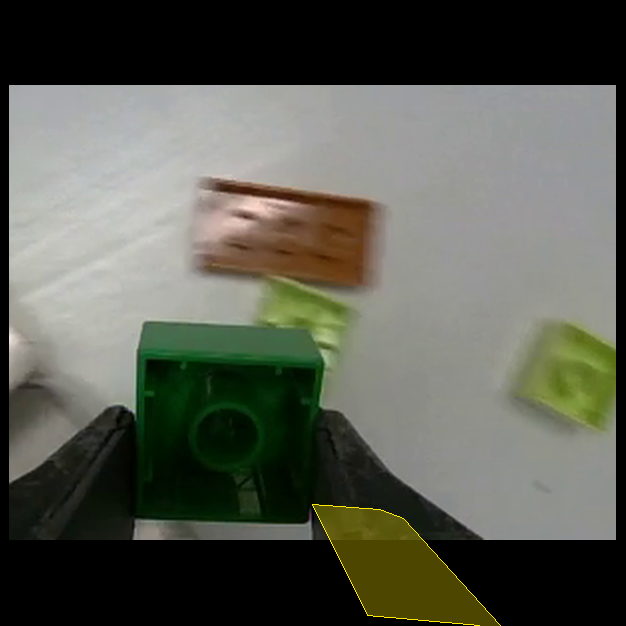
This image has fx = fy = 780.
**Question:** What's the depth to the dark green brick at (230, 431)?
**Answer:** It's roughly 139 millimetres from the lens.

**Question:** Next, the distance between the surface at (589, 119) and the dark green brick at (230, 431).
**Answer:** 238 millimetres or so.

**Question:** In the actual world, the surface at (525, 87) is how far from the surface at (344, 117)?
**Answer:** Roughly 74 millimetres in a straight line.

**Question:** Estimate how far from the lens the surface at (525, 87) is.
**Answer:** About 313 millimetres from the camera.

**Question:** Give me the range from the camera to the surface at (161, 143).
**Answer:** Close to 286 millimetres.

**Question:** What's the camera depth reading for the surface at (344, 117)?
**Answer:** Approximately 299 millimetres.

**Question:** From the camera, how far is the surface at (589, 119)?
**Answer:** Somewhere near 318 millimetres.

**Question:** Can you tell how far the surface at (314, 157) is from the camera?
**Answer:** The camera is 296 millimetres from the surface at (314, 157).

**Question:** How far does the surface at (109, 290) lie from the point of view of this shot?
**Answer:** Approximately 280 millimetres.

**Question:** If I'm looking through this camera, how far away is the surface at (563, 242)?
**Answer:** Close to 315 millimetres.

